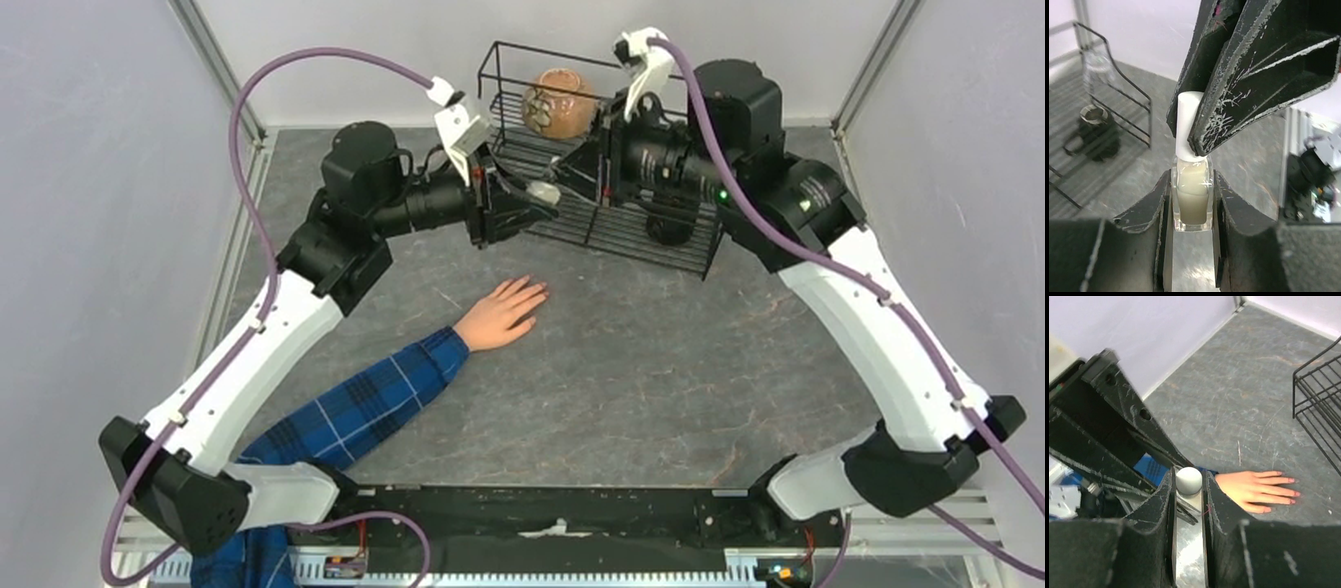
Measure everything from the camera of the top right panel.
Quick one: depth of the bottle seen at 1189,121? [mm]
105mm
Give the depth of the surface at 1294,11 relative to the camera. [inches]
3.9in
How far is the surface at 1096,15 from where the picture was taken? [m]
0.758m
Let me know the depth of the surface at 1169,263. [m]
0.111m
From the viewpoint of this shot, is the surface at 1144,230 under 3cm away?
no
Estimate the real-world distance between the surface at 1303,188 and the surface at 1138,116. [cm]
47.1cm
